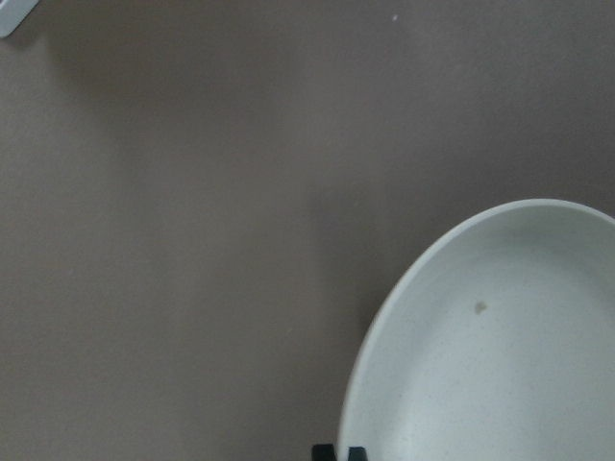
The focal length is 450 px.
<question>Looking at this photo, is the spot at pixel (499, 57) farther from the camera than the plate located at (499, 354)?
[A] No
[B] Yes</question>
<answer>B</answer>
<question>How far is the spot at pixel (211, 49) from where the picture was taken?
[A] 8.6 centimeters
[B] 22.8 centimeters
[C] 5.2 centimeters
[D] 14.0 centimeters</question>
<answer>B</answer>
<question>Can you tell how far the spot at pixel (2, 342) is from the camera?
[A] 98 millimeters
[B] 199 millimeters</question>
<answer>B</answer>
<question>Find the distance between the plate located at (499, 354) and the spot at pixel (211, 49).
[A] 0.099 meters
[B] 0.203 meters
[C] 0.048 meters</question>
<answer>B</answer>
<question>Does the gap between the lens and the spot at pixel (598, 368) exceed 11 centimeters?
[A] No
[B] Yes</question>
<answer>B</answer>
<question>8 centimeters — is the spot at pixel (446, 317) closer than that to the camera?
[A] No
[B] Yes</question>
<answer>A</answer>
